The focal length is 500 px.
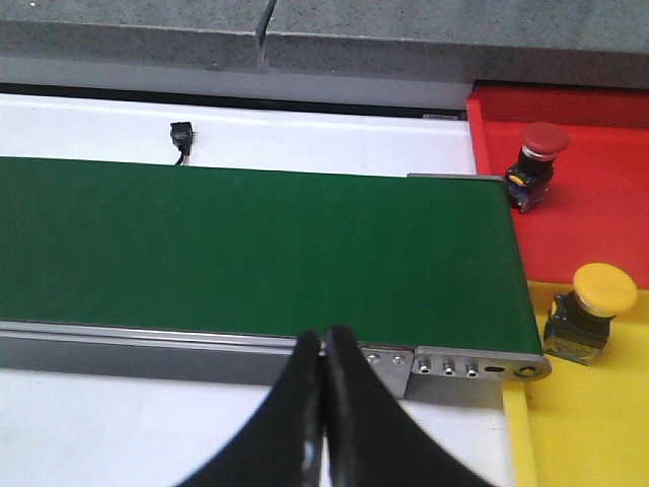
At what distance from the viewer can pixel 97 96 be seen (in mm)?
585

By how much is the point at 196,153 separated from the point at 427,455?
0.491 m

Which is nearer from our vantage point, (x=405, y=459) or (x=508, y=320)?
(x=405, y=459)

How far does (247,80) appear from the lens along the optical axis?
0.552 metres

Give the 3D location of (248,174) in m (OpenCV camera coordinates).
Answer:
(-0.058, -0.046, 0.399)

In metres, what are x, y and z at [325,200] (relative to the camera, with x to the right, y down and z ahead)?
(0.003, -0.024, 0.380)

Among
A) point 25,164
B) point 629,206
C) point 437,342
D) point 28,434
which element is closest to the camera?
point 437,342

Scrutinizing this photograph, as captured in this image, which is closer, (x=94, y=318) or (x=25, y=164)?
(x=94, y=318)

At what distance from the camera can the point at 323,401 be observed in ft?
0.285

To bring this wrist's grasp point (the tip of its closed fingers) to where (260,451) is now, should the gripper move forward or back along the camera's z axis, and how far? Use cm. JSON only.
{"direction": "back", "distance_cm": 4.9}

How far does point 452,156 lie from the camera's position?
51.8cm

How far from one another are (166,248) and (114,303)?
0.052 meters

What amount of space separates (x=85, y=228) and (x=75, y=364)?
0.315 feet

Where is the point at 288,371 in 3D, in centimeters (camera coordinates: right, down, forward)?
(-0.6, 2.6, 9.2)

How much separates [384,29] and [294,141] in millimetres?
143

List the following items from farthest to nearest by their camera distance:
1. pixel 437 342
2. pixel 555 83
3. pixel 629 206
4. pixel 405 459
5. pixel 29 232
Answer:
pixel 555 83 > pixel 629 206 > pixel 29 232 > pixel 437 342 > pixel 405 459

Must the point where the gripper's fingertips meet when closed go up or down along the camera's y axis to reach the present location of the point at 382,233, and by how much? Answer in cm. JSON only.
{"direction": "up", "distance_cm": 3.0}

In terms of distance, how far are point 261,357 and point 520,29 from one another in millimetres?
404

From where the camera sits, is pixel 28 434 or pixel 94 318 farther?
pixel 28 434

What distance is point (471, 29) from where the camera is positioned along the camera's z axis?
49.6 centimetres

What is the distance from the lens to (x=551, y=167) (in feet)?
1.404

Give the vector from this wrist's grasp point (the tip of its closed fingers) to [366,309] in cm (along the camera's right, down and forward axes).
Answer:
(2.6, 1.8, 20.3)

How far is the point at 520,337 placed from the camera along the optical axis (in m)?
0.306

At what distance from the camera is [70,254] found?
1.145 ft

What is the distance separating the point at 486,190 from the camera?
38.6cm

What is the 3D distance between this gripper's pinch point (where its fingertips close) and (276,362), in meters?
0.219

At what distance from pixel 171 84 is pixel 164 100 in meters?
0.022
